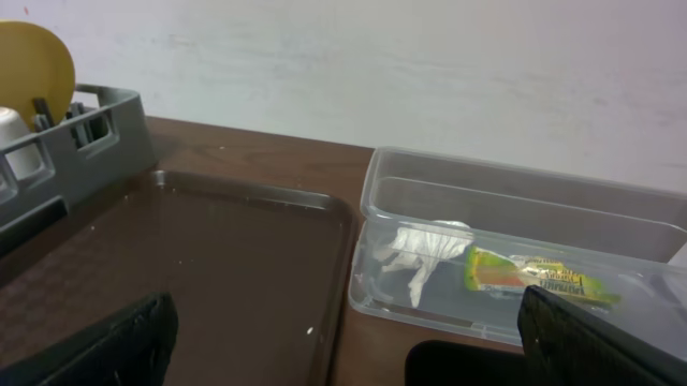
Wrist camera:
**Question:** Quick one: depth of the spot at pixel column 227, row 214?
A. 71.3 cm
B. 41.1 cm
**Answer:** B

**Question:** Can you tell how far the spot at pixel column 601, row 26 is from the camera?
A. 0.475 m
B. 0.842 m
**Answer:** A

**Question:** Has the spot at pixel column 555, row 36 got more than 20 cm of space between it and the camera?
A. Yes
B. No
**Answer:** A

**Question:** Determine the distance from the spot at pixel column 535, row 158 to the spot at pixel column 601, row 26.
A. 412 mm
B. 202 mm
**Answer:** B

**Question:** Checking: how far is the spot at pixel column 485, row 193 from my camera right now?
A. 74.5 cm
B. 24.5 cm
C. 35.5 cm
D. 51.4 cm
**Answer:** C

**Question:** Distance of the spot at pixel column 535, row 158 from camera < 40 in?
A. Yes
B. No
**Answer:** A

